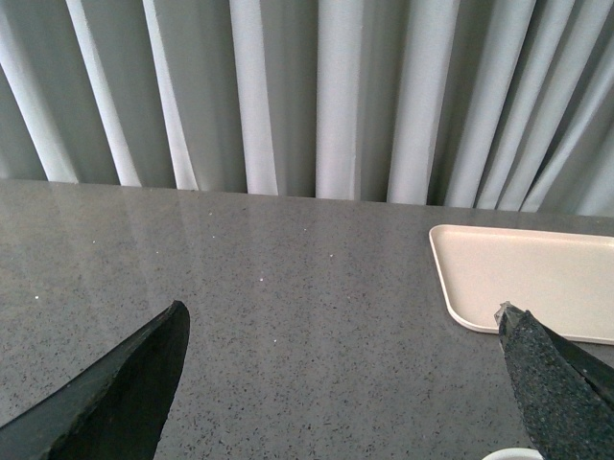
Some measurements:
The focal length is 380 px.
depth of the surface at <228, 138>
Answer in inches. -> 27.9
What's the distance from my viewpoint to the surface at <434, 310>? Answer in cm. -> 45.0
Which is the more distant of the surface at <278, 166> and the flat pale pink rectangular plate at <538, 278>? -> surface at <278, 166>
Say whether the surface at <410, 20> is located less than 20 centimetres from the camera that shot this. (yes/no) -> no
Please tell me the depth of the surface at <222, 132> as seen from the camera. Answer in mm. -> 700
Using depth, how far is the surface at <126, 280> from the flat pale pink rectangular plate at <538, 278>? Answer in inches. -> 21.5
